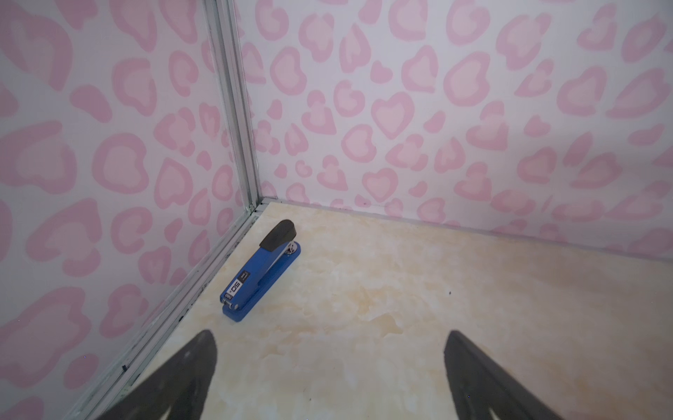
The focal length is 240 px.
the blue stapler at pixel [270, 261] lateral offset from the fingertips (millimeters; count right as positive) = -81
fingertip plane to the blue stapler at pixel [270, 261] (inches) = 9
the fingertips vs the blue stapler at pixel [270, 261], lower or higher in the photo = lower
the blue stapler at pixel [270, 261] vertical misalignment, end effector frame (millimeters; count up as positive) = -130
